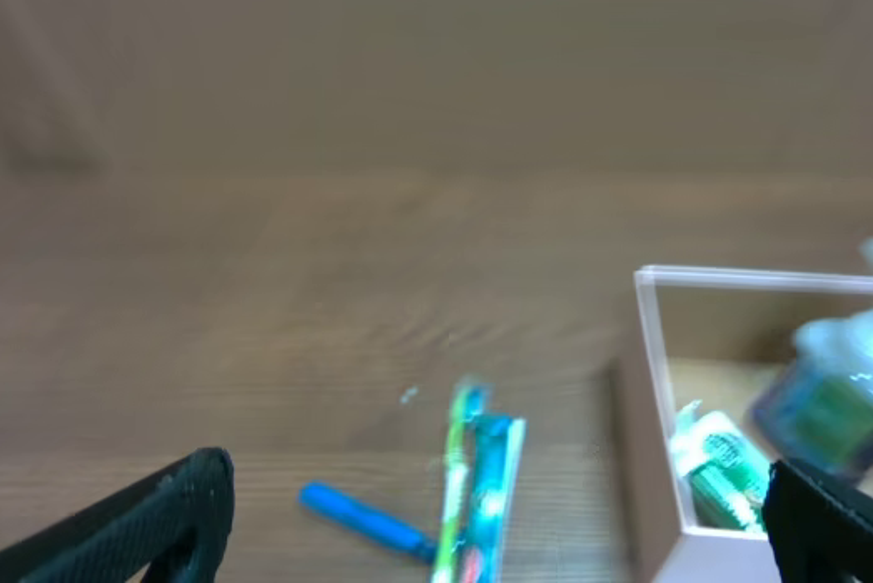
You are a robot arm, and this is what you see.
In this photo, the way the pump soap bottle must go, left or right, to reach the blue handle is left.
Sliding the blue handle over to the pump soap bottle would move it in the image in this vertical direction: up.
